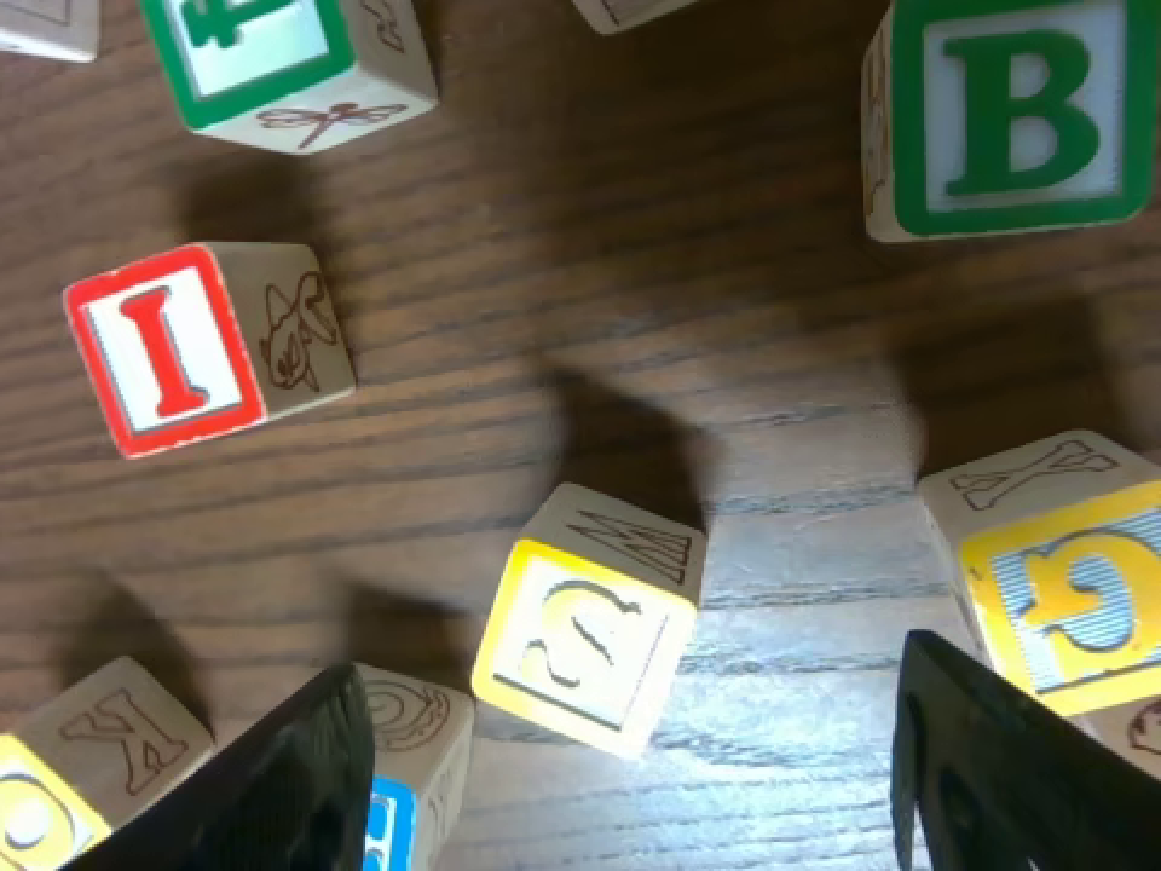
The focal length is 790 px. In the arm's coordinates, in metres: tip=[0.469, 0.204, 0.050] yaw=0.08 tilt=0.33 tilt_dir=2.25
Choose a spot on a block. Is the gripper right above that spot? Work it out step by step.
Block: at (209, 335)
Spot straight below the gripper: (642, 635)
Error right in the image ≈ -0.069 m
Error up in the image ≈ 0.045 m
Image right, in the arm's axes = (cos(yaw), sin(yaw)) = (cos(0.08), sin(0.08)) = (0.997, 0.080)
Image up, in the arm's axes = (-sin(yaw), cos(yaw)) = (-0.080, 0.997)
Move = error right · image right + error up · image up = -0.069 · (0.997, 0.080) + 0.045 · (-0.080, 0.997) = (-0.072, 0.039) m
Target = tip + move = (0.469, 0.204) + (-0.072, 0.039) = (0.397, 0.243) m
Length of the move = √((-0.072)² + 0.039²) = 0.082 m
Lined up (within 0.02 m)? 0.082 ≥ 0.02, so no
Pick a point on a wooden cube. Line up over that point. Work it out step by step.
Wooden cube: at (1063, 518)
Spot straight below the gripper: (642, 635)
Error right in the image ≈ 0.057 m
Error up in the image ≈ 0.022 m
Image right, in the arm's axes = (cos(yaw), sin(yaw)) = (cos(0.08), sin(0.08)) = (0.997, 0.080)
Image up, in the arm's axes = (-sin(yaw), cos(yaw)) = (-0.080, 0.997)
Move = error right · image right + error up · image up = 0.057 · (0.997, 0.080) + 0.022 · (-0.080, 0.997) = (0.055, 0.026) m
Target = tip + move = (0.469, 0.204) + (0.055, 0.026) = (0.524, 0.230) m
Length of the move = √(0.055² + 0.026²) = 0.061 m
Lined up before moving (within 0.02 m)? 0.061 ≥ 0.02, so no
